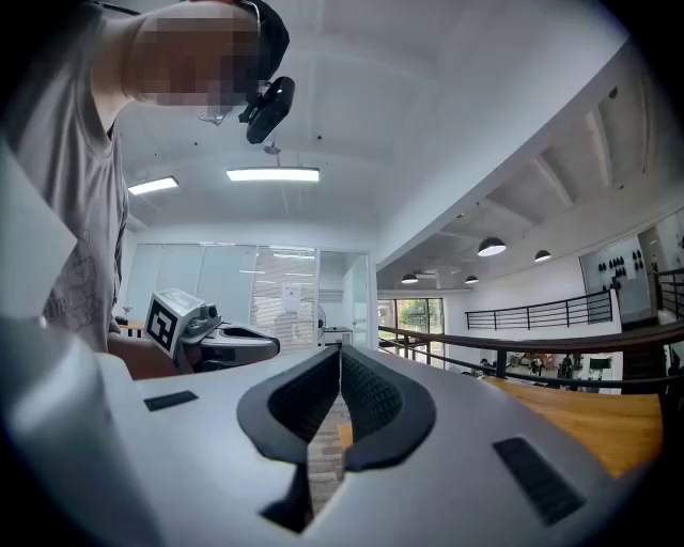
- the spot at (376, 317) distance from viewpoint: 257.7 centimeters
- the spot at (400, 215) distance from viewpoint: 207.1 centimeters
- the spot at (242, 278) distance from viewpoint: 239.2 centimeters
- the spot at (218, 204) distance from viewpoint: 263.5 centimeters
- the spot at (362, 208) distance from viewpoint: 301.9 centimeters
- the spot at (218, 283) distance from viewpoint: 231.7 centimeters
